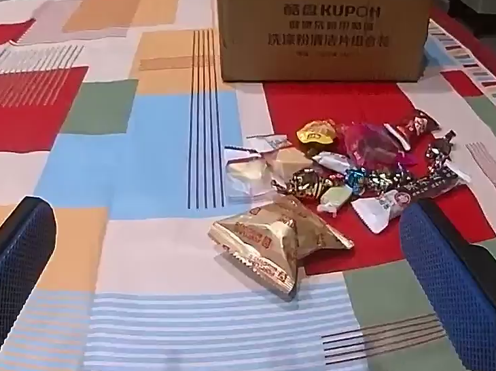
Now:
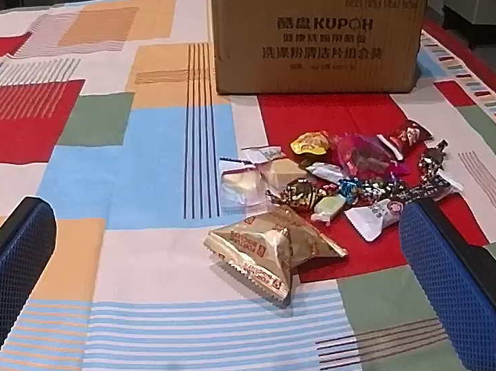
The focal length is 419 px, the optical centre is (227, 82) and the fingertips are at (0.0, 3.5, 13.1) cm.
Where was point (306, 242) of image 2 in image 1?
[312, 233]
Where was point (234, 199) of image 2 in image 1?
[239, 188]
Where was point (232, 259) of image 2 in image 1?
[236, 251]
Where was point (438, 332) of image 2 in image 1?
[440, 328]
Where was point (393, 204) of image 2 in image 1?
[400, 195]
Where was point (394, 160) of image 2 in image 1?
[401, 150]
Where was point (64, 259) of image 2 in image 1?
[66, 250]
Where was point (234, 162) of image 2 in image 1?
[239, 150]
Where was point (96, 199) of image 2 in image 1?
[99, 187]
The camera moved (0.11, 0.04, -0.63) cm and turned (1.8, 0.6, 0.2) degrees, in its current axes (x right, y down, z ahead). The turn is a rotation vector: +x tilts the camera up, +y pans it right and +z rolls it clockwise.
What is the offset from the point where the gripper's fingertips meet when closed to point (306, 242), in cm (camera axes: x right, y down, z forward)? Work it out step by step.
Match in image 1: (312, 233)
Lens distortion: too large to triangulate
Estimated depth: about 25.6 cm
Right of the camera: about 5.2 cm
Down from the camera: about 10.5 cm
From the fingertips = (right, down, depth) - fingertips = (5.2, 10.5, 25.6) - (0.0, 3.5, 13.1) = (5.2, 7.0, 12.5) cm
Between the fingers? no
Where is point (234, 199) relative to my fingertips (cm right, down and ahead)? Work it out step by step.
Match in image 1: (239, 188)
Lens distortion: small
With the camera's turn undone = (239, 188) rotated by (-1.8, -0.6, -0.2) degrees = (235, 202)
Disparity in y = 202 - 199 = 3 px, too small to triangulate
Estimated depth: about 33.0 cm
Right of the camera: about 0.6 cm
Down from the camera: about 9.5 cm
From the fingertips = (right, down, depth) - fingertips = (0.6, 9.5, 33.0) - (0.0, 3.5, 13.1) = (0.6, 6.0, 19.9) cm
Between the fingers? no
